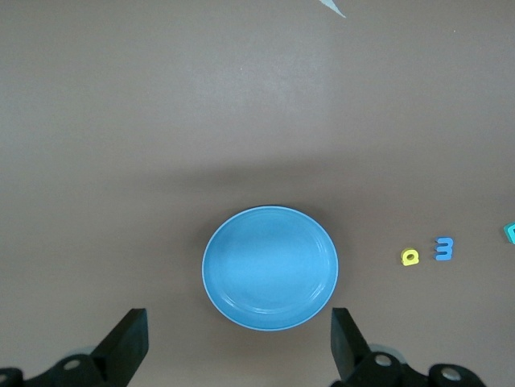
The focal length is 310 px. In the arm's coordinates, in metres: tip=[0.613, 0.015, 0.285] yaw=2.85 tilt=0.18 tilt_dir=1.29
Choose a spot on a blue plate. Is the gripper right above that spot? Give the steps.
Blue plate: pixel (270, 261)
Going straight down, the gripper lands at: (251, 187)
Error right in the picture ≈ 0.026 m
Error up in the picture ≈ -0.113 m
Picture right, in the arm's axes = (cos(yaw), sin(yaw)) = (cos(2.85), sin(2.85)) = (-0.958, 0.287)
Picture up, in the arm's axes = (-sin(yaw), cos(yaw)) = (-0.287, -0.958)
Move = error right × picture right + error up × picture up = 0.026 × (-0.958, 0.287) + (-0.113) × (-0.287, -0.958) = (0.008, 0.116) m
Target = tip + move = (0.613, 0.015) + (0.008, 0.116) = (0.621, 0.131) m
Distance to move = √(0.008² + 0.116²) = 0.116 m
Lined up (within 0.02 m)? 0.116 ≥ 0.02, so no
